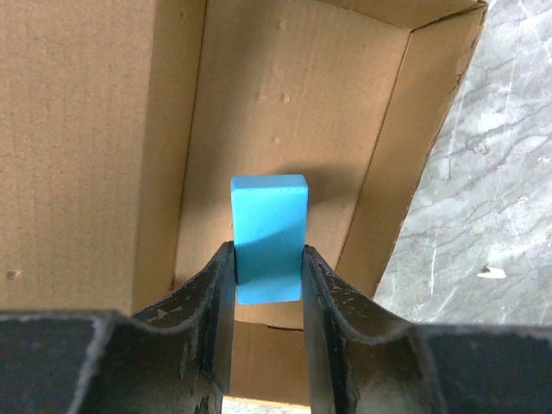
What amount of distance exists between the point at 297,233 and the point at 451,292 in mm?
123

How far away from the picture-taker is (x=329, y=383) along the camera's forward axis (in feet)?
0.247

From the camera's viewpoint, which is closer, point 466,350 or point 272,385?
point 466,350

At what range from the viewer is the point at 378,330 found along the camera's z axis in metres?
0.066

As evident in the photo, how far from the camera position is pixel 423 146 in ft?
0.397

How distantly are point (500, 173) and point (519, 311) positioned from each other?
0.312 feet

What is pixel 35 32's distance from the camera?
0.261 feet

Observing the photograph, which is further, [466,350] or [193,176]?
[193,176]

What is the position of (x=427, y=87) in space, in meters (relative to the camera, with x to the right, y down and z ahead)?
(0.056, -0.045, 0.123)

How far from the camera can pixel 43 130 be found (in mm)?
89

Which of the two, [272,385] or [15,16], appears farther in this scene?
[272,385]

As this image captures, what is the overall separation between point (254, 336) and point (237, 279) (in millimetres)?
66

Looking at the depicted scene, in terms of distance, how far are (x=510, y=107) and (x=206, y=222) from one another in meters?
0.160

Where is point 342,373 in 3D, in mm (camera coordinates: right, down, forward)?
(13, 31, 63)

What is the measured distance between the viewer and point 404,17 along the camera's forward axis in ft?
0.423

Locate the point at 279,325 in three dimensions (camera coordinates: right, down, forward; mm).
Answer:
(3, 70, 204)

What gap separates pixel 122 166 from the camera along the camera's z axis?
109mm

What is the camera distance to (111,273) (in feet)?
0.401

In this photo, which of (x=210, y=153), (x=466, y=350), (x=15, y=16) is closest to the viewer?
(x=466, y=350)

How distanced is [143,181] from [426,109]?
4.13 inches

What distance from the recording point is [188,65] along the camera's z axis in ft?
0.443

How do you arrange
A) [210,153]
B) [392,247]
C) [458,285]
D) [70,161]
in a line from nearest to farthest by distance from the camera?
[70,161], [392,247], [210,153], [458,285]

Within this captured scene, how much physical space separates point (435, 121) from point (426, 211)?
0.076 meters
